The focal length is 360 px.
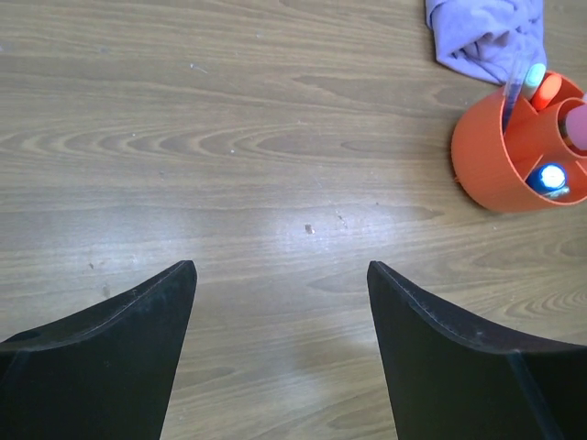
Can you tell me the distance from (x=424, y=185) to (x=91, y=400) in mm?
413

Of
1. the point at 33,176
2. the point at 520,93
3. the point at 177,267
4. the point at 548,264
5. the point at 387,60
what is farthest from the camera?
the point at 548,264

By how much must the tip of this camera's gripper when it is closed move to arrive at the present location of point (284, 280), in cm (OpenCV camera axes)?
(-0.5, 3.6, 20.4)

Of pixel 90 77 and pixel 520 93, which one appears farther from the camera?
pixel 520 93

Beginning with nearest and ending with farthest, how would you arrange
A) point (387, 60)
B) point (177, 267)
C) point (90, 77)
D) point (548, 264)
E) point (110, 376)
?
point (110, 376) → point (177, 267) → point (90, 77) → point (387, 60) → point (548, 264)

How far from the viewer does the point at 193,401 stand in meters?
0.309

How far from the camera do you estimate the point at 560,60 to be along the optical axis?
1.825 ft

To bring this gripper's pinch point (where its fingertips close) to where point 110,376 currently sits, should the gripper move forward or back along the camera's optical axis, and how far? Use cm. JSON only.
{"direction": "back", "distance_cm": 6.6}

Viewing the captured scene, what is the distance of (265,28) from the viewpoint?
388 millimetres

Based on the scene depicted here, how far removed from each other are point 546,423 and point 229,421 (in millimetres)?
320

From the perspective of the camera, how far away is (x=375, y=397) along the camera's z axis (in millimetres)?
367

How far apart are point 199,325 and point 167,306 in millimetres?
216

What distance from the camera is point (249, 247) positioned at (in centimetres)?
34.7

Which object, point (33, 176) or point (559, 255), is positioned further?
point (559, 255)

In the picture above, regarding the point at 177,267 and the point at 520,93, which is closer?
the point at 177,267

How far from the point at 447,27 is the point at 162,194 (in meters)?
0.395

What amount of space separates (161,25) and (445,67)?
0.351 m

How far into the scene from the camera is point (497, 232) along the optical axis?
458 millimetres

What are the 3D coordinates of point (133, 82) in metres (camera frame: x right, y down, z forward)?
(-0.152, -0.132, 0.332)

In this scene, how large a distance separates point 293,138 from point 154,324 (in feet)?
0.984

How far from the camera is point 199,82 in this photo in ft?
1.162

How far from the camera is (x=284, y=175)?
37.0 centimetres

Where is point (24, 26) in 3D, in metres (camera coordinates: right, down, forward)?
(-0.236, -0.172, 0.309)

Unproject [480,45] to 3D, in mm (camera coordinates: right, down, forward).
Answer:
(234, -228, 452)

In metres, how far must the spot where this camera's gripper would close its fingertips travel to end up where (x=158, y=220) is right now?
0.210

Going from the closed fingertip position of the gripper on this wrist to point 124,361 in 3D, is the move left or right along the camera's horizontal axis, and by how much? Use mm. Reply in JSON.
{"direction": "left", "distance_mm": 37}

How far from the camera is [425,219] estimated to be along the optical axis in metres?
0.422
